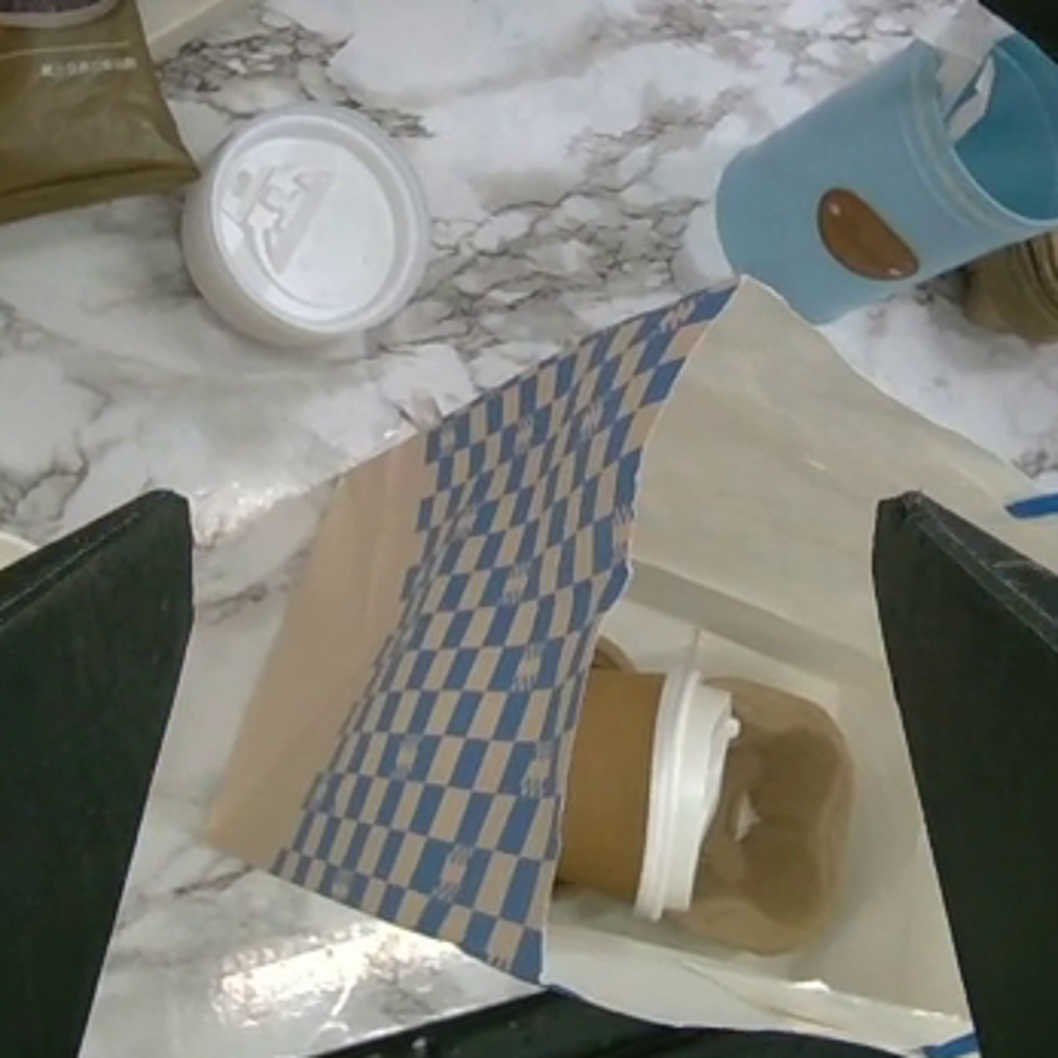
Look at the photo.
If the white lid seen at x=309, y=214 were shoved straight away from the blue cup, which way would it slide in the camera's view, right or left? left
If the robot was trying to centre the white lid, did its aim overshoot to the left? no
If the image were rotated by four quarter turns, would the blue cup sit on the left or right? right
